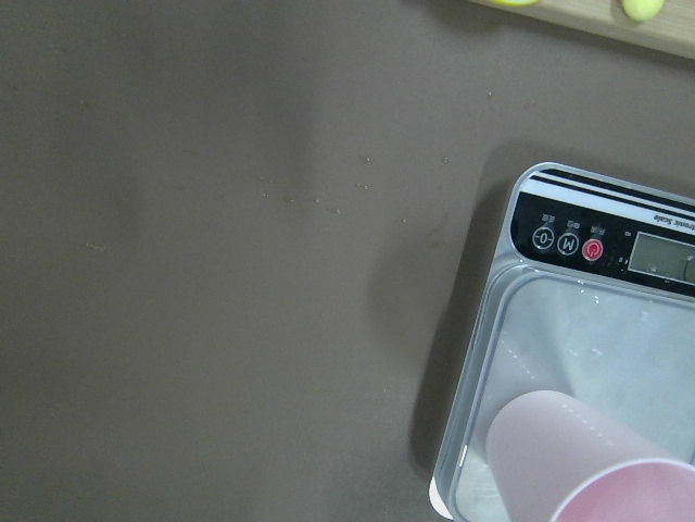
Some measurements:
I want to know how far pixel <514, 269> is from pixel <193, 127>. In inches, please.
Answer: ~6.9 inches
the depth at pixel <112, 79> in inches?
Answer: 9.6 inches from the camera.
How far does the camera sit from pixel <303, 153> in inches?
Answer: 10.3 inches from the camera.
